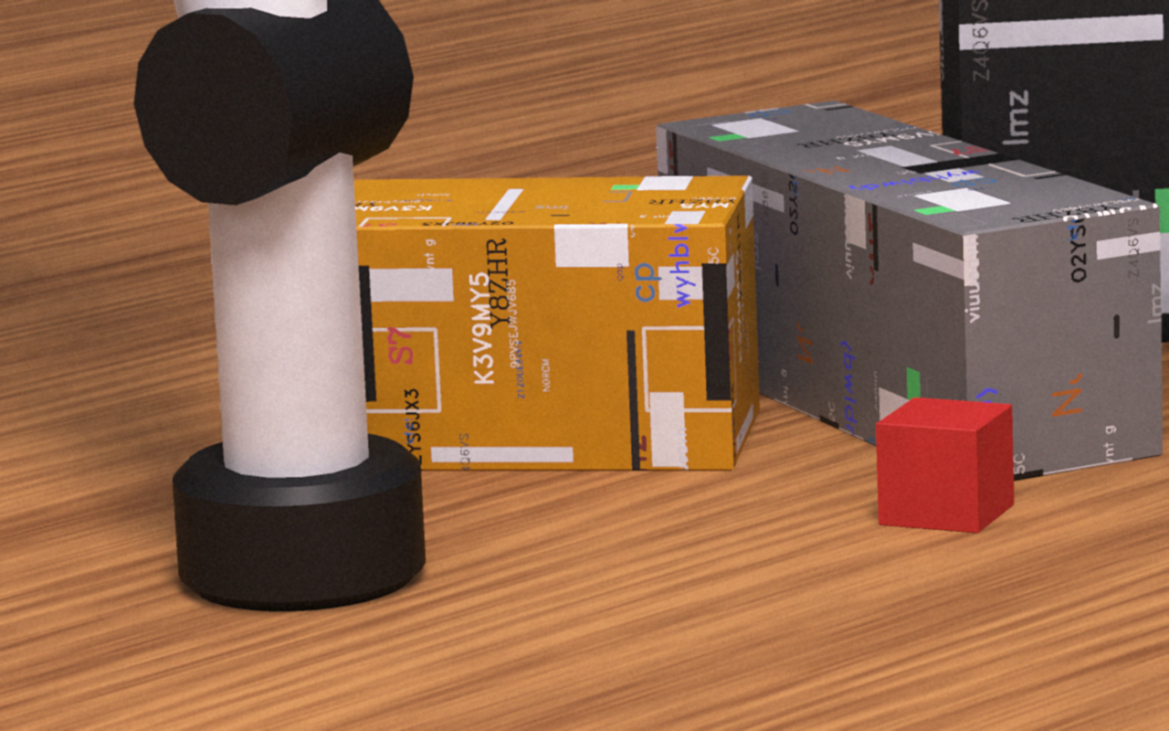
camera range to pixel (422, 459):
4.7 feet
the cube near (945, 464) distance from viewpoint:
4.4 feet
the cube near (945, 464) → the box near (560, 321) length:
0.4 feet
